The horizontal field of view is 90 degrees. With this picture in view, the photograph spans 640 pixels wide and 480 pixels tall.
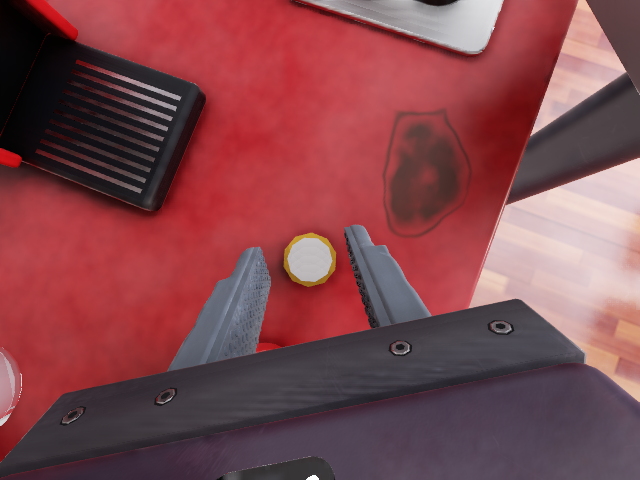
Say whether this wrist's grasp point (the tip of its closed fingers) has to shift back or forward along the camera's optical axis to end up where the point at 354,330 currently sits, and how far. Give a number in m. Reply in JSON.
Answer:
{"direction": "forward", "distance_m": 0.047}

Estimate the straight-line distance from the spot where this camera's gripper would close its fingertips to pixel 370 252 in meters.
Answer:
0.06

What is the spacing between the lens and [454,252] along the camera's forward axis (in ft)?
0.76

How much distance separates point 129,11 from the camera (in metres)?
0.26

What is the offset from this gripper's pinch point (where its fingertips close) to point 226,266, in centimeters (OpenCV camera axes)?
(-6.3, 1.1, 5.6)

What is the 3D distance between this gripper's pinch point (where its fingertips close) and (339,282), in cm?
5.9

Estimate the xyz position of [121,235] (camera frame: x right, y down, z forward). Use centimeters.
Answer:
(-15.3, -0.3, 24.8)

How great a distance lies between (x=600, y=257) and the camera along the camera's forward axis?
1.07 meters

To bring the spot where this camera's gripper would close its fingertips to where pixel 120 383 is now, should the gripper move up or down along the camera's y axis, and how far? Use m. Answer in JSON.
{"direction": "down", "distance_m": 0.025}

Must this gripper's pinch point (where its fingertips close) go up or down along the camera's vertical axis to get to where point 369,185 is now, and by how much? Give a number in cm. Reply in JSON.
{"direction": "up", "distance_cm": 5.0}

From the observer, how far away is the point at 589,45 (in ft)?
3.69

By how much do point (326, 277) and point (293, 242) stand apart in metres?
0.03

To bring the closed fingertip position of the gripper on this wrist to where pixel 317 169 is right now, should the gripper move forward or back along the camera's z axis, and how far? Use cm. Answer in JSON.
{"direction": "forward", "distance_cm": 5.8}

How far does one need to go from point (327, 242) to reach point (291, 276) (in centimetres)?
3.3

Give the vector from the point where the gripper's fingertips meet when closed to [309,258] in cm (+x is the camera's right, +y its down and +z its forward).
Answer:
(0.1, 0.3, 2.7)

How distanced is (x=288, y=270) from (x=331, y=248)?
0.03 metres

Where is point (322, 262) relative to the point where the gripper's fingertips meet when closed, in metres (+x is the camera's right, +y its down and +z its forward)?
(0.009, 0.006, 0.026)

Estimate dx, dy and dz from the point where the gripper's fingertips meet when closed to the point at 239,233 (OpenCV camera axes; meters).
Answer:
(-0.053, -0.014, 0.058)

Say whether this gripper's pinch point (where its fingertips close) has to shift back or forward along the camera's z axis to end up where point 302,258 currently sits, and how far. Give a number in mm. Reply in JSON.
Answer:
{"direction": "forward", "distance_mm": 27}

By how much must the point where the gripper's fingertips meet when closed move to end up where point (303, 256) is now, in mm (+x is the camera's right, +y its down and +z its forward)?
(-3, 2, 27)
